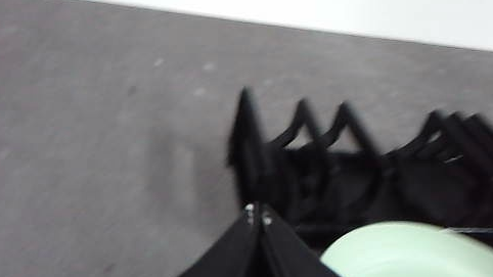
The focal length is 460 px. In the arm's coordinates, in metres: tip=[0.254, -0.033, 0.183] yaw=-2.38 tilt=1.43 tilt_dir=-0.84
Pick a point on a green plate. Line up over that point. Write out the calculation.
Green plate: pixel (435, 274)
Where the gripper would land: below the image
Gap right in the image: about 0.173 m
Gap up in the image: about 0.161 m
Image right, in the arm's axes = (cos(yaw), sin(yaw)) = (cos(-2.38), sin(-2.38)) = (-0.724, -0.690)
Image up, in the arm's axes = (-sin(yaw), cos(yaw)) = (0.690, -0.724)
Move = gap right * image right + gap up * image up = 0.173 * (-0.724, -0.690) + 0.161 * (0.690, -0.724) = (-0.014, -0.236) m
Goal = tip + move = (0.254, -0.033) + (-0.014, -0.236) = (0.240, -0.269) m
Length of the move = sqrt((-0.014)^2 + (-0.236)^2) = 0.236 m
Lined up before moving (within 0.02 m)? 0.236 >= 0.02, so no
